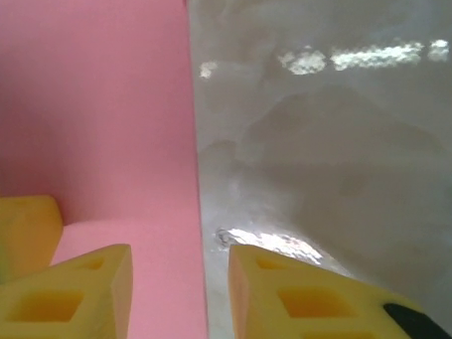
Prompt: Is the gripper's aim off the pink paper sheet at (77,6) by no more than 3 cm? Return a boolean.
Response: false

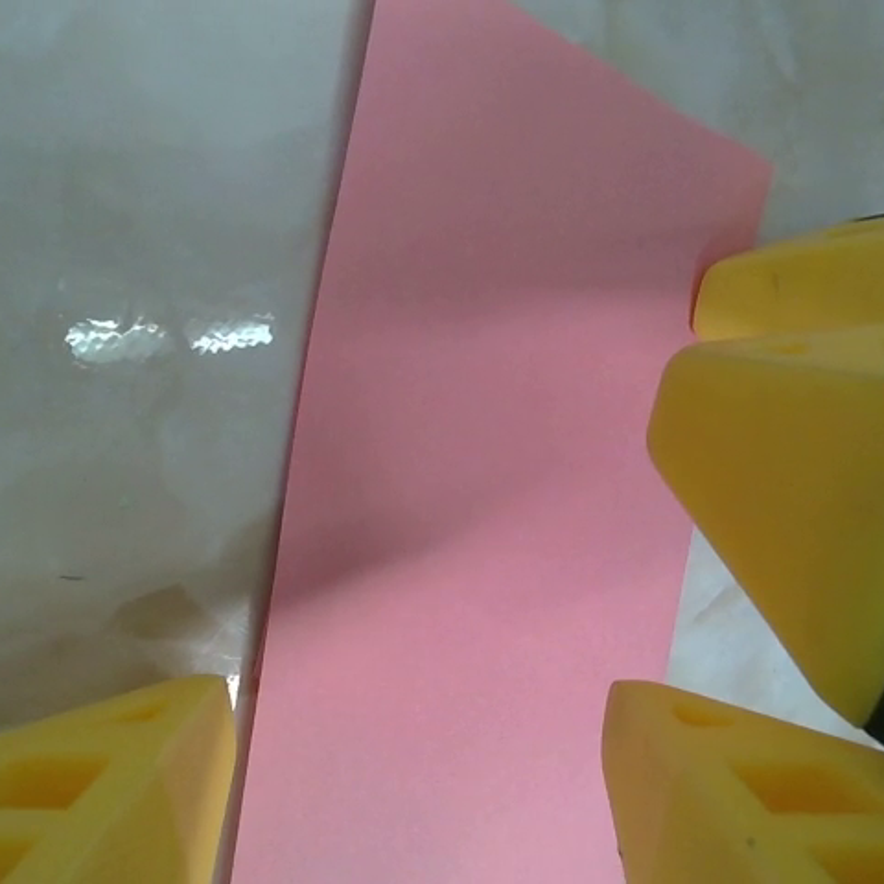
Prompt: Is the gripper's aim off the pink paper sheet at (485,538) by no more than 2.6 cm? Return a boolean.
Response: true

